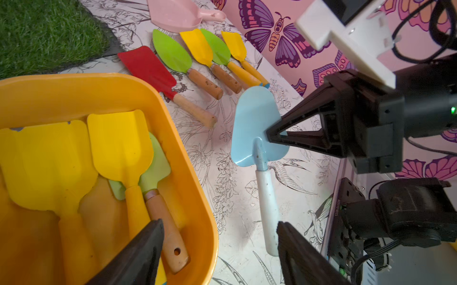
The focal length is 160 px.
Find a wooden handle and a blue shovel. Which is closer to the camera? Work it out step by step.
Wooden handle: pixel (199, 79), depth ≈ 31.2 cm
Blue shovel: pixel (257, 115), depth ≈ 17.8 cm
Comparison: 17.8 < 31.2
Closer: blue shovel
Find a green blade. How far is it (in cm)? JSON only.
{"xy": [172, 52], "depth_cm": 33.3}
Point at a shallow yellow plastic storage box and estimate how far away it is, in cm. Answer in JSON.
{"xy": [38, 99], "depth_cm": 16.9}
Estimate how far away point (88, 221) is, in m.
0.17
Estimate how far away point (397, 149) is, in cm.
12.6
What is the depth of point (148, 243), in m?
0.08
